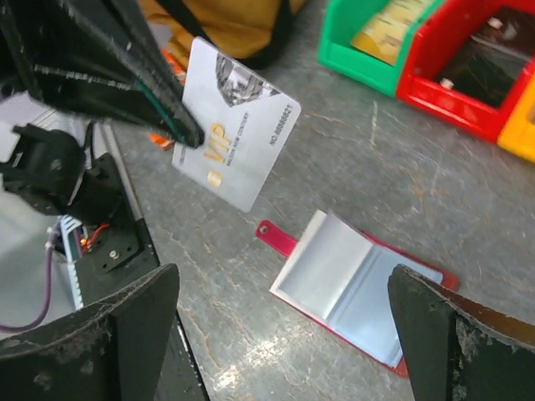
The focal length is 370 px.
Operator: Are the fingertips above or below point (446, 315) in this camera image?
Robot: above
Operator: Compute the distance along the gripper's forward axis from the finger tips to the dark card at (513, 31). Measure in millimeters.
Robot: 341 millimetres
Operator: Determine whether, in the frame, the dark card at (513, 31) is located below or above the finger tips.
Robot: above
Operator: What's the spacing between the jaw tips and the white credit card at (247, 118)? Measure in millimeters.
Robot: 74 millimetres
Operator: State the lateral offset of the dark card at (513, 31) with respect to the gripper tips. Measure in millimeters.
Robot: 256 millimetres right
